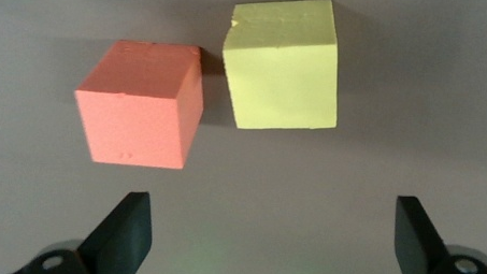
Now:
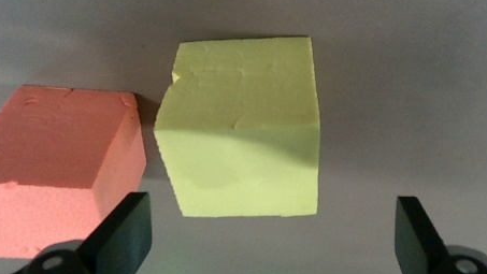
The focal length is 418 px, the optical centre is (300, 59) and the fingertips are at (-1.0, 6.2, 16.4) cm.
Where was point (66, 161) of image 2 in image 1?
[156, 83]
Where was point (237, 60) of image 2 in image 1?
[277, 13]
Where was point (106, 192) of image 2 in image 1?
[182, 110]
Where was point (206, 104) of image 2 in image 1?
[258, 36]
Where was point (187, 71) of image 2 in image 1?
[242, 19]
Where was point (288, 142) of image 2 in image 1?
[315, 59]
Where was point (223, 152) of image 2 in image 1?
[269, 65]
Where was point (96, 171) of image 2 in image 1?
[177, 89]
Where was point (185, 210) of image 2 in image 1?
[239, 121]
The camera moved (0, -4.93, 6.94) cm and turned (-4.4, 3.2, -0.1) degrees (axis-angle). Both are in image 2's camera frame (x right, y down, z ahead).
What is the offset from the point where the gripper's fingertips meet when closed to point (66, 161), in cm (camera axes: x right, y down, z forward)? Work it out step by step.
Match in image 1: (156, 83)
Lens distortion: small
Without the rotation = (156, 83) rotated by (4.4, -3.2, 0.1) degrees = (130, 51)
Shift in y = 51 - 161 = -110 px
Pixels from centre = 51 - 59 = -8 px
Depth = (focal length * move down - pixels from centre * move ahead) / shift = (418 * (-4.93) - (-8) * 6.94) / (-110) = (-2060.74 - (-55.52)) / (-110) = -2005.22 / (-110) = 18.2 cm
Right of the camera = (x - centre x) * depth / focal length = (66 - 300) * 18.2 / 418 = -10.2 cm
Down from the camera = (y - centre y) * depth / focal length = (161 - 59) * 18.2 / 418 = 4.4 cm
Offset = (right, down, depth) - fingertips = (-10.2, 4.4, 18.2) - (-1.0, 6.2, 16.4) = (-9.2, -1.8, 1.8) cm
Would the fingertips close on that exact spot? no
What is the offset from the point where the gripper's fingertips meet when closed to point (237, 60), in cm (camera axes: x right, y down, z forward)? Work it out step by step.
Match in image 1: (277, 13)
Lens distortion: small
Without the rotation = (277, 13) rotated by (4.4, -3.2, 0.1) degrees = (253, -20)
Shift in y = -20 - 60 = -80 px
Pixels from centre = -20 - 59 = -79 px
Depth = (focal length * move down - pixels from centre * move ahead) / shift = (418 * (-4.93) - (-79) * 6.94) / (-80) = (-2060.74 - (-548.26)) / (-80) = -1512.48 / (-80) = 18.9 cm
Right of the camera = (x - centre x) * depth / focal length = (237 - 300) * 18.9 / 418 = -2.8 cm
Down from the camera = (y - centre y) * depth / focal length = (60 - 59) * 18.9 / 418 = 0.0 cm
Offset = (right, down, depth) - fingertips = (-2.8, 0.0, 18.9) - (-1.0, 6.2, 16.4) = (-1.8, -6.2, 2.5) cm
Would the fingertips close on that exact spot? no
